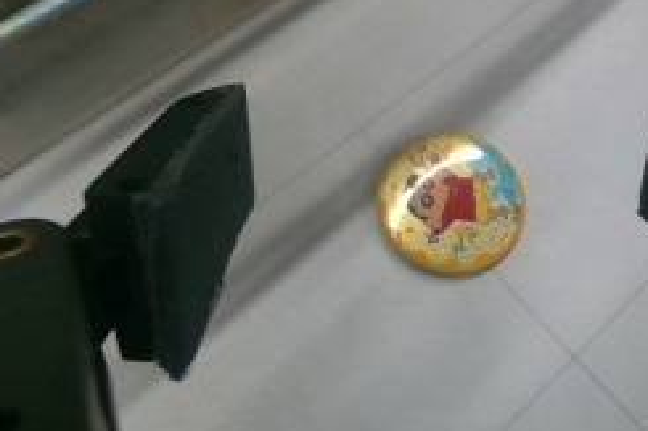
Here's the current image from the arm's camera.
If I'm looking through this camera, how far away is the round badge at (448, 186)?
Its depth is about 16.7cm.
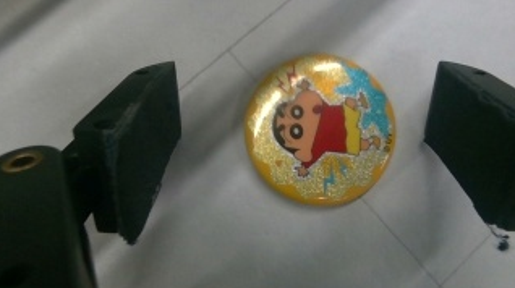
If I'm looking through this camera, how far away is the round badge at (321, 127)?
Its depth is about 9.8cm.
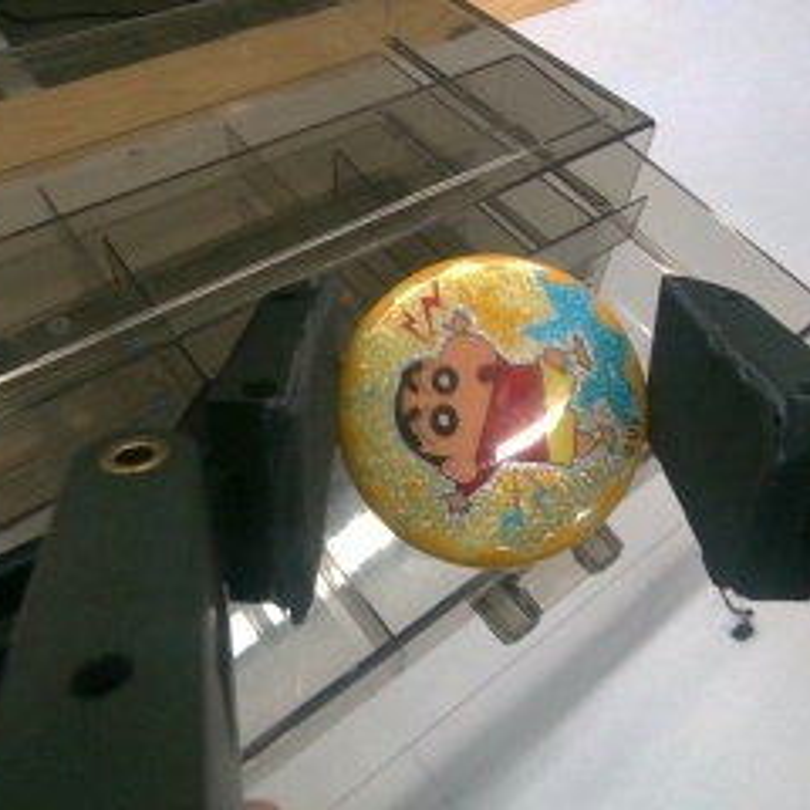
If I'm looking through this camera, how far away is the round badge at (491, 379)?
Its depth is about 10.3cm.
